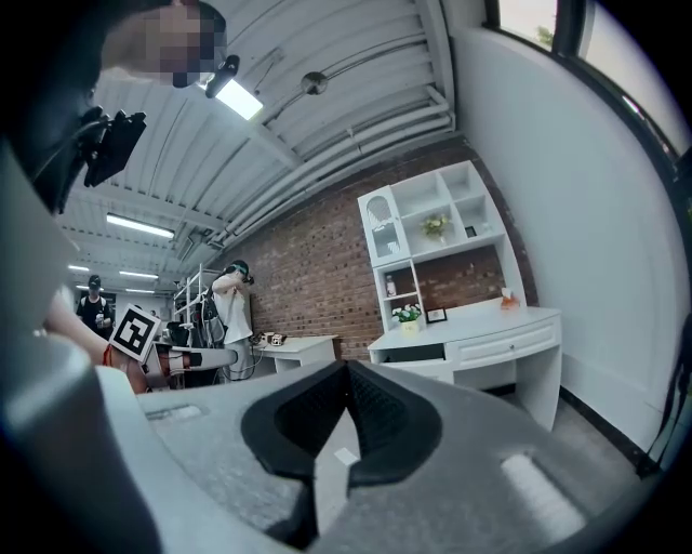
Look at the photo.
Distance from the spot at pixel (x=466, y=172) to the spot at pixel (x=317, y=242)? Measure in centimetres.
They're about 168 centimetres apart.

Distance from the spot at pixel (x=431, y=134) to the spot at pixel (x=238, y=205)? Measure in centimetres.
They're about 294 centimetres apart.

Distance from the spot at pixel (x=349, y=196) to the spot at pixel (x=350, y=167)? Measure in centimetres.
They're about 34 centimetres apart.

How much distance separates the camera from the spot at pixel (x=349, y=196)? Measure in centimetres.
Around 180 centimetres.

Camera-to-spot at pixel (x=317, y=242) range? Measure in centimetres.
Depth: 192 centimetres.

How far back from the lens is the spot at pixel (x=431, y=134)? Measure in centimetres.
I'd say 128 centimetres.

